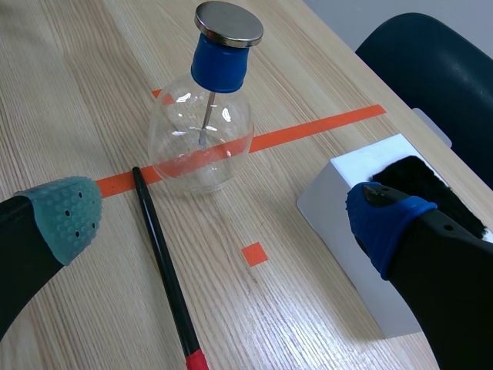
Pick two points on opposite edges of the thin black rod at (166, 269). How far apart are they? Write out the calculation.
True size ≈ 16.7 cm
Endpoints: (135, 167), (192, 352)
Size in pixels = √((192 − 135)² + (352 − 167)²) = 194 px
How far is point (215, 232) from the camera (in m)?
0.279
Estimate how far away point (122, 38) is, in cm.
38.7
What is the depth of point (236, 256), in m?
0.272
